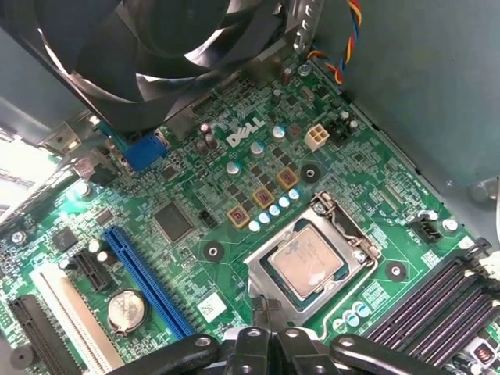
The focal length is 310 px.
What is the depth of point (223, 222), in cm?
17.8
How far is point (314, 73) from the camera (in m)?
0.198
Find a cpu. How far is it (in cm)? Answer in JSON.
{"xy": [310, 262], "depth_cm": 16.7}
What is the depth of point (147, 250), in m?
0.174
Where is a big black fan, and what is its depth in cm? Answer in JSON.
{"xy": [179, 46], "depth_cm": 10.5}
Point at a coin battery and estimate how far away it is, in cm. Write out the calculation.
Pixel: (125, 310)
Endpoints: (108, 324), (144, 296)
Apparent span = √((144 − 108)² + (324 − 296)²) = 46 px
Real span ≈ 2.4 cm
Distance from the camera = focal length × real span ÷ apparent span = 310 × 2.4 ÷ 46 = 16.2 cm
